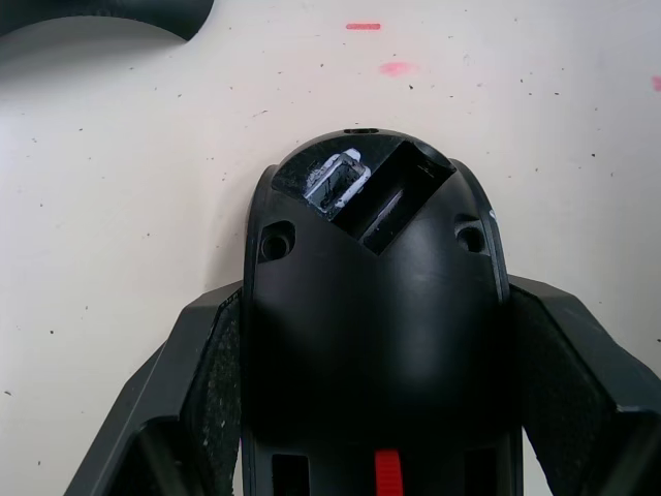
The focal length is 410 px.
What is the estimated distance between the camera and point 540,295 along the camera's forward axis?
0.246 ft

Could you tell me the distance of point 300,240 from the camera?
84mm

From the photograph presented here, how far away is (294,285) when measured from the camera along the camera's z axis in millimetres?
81

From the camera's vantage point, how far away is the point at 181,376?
59 mm

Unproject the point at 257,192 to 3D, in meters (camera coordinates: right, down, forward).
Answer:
(-0.016, -0.012, 0.092)

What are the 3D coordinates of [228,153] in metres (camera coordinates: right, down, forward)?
(-0.030, -0.028, 0.120)

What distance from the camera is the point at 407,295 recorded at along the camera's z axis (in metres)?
0.079

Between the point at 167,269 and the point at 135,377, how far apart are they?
52 millimetres

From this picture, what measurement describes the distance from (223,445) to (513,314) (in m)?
0.060

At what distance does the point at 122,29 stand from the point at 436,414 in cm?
15.3

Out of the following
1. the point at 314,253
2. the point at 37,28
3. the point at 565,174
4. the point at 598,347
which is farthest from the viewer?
the point at 37,28

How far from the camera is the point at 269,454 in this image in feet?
0.249

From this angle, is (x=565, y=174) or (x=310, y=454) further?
(x=565, y=174)

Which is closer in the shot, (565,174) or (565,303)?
(565,303)

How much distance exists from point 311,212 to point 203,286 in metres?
0.041

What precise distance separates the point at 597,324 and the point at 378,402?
3.9 centimetres

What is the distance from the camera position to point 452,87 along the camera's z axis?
0.121 metres

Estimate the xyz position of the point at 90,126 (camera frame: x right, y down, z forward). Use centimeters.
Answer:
(-7.6, -3.8, 12.7)

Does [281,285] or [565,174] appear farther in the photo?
[565,174]

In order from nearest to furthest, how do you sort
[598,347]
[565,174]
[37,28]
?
[598,347] → [565,174] → [37,28]

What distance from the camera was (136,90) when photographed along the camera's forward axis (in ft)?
0.427

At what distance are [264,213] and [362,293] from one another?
27mm

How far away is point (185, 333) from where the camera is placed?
0.068 metres
